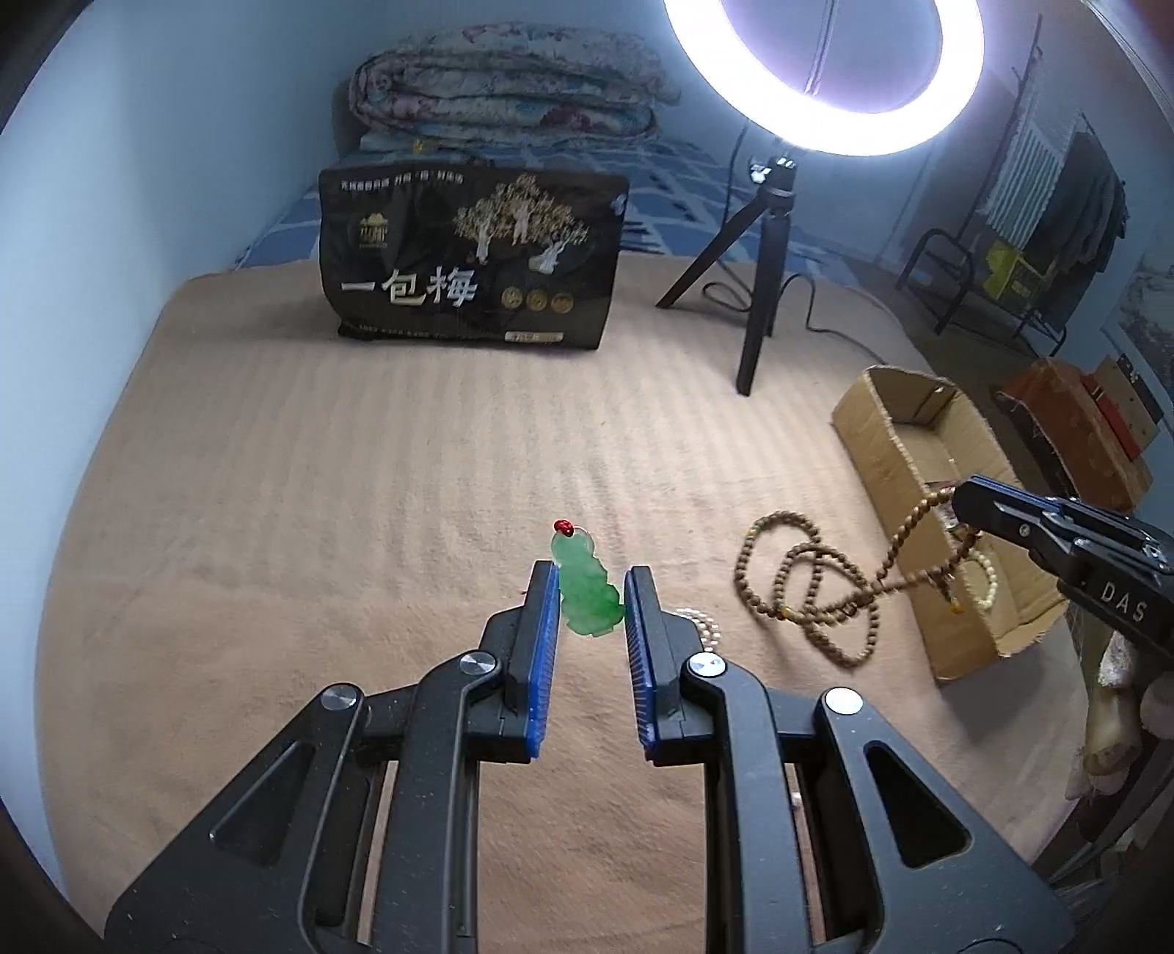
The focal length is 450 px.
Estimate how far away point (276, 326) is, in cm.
33.4
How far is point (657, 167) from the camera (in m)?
0.858
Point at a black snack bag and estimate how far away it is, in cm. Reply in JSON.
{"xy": [470, 253], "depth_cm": 30.5}
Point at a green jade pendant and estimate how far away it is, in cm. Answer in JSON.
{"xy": [593, 610], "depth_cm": 11.4}
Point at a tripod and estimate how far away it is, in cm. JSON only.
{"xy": [776, 190], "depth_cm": 28.8}
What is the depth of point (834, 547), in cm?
28.2
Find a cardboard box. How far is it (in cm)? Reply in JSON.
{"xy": [910, 432], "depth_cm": 37.4}
